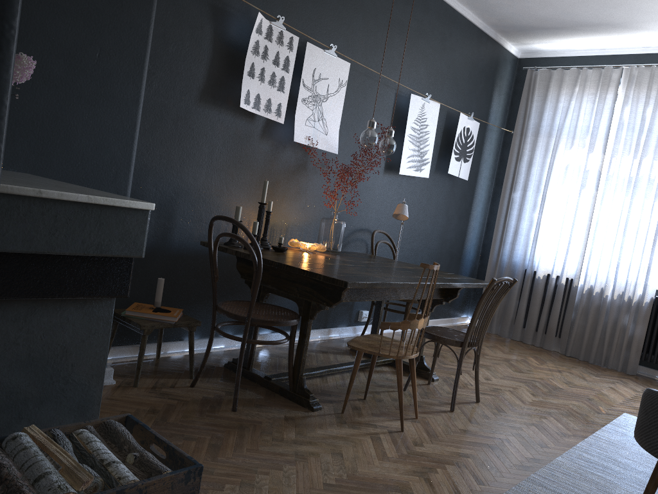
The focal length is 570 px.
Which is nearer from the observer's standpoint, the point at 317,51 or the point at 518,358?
the point at 317,51

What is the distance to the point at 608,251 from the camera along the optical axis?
5.32 metres

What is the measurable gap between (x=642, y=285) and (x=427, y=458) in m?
3.56

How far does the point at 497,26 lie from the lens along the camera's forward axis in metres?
5.47

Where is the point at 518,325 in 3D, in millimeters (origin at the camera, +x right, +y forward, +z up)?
(1947, 5842, -714)

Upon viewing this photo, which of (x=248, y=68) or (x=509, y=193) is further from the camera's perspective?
(x=509, y=193)

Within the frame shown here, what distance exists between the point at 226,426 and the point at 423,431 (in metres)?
1.01

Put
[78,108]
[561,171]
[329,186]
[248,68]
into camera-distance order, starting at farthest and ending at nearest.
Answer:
[561,171] → [329,186] → [248,68] → [78,108]

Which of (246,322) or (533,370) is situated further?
(533,370)

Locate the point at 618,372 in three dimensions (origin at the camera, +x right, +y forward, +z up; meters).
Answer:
(2.62, 5.16, -1.06)

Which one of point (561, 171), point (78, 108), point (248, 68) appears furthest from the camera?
point (561, 171)

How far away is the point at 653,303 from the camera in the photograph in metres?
5.18

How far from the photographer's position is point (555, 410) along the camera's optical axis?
3.68m

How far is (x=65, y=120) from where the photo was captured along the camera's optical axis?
2458 mm

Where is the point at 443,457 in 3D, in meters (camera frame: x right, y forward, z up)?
(0.53, 2.63, -0.93)

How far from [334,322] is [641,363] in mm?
2954

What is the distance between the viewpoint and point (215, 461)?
7.28ft

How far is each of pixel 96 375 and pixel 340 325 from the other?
3.04m

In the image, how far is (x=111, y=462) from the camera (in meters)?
1.42

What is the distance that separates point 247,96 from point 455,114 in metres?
2.64

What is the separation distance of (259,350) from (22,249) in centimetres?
249

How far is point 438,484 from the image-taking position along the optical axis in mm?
2355

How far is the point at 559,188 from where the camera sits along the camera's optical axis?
5630mm
